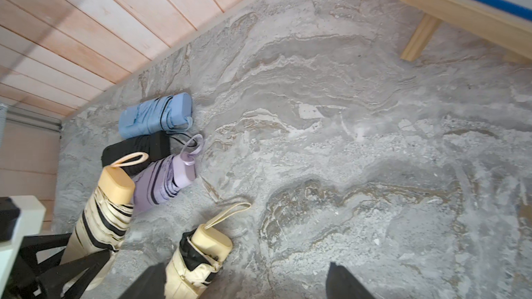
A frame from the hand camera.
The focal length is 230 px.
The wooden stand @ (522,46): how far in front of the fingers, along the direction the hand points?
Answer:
12.2 centimeters
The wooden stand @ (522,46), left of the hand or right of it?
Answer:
right
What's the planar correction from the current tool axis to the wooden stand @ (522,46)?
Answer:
right: 20.0 centimeters; up: 7.1 centimeters
